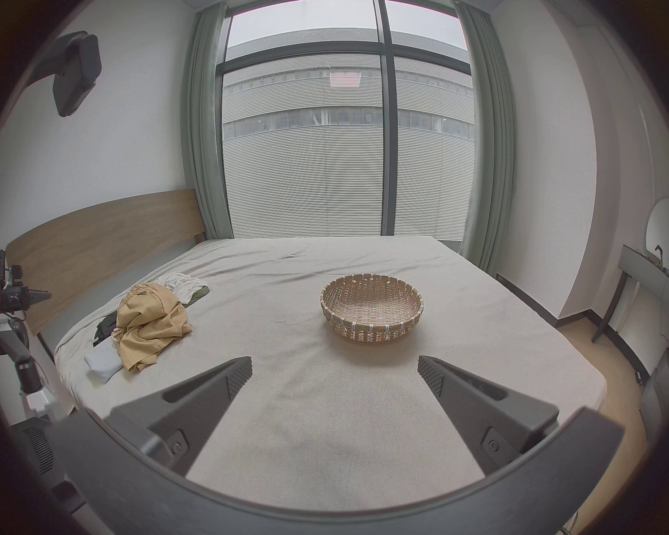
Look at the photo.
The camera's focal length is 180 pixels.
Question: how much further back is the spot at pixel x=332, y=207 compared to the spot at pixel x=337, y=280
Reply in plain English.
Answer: Looks like 0.87 m.

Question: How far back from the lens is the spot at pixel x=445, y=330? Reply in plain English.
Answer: Approximately 0.43 m.

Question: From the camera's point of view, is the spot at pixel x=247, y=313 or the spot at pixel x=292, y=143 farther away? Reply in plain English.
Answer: the spot at pixel x=292, y=143

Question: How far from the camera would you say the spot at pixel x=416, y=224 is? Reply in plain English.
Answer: I'd estimate 1.36 m.

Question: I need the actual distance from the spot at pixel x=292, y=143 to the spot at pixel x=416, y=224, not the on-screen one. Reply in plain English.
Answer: roughly 1.19 m

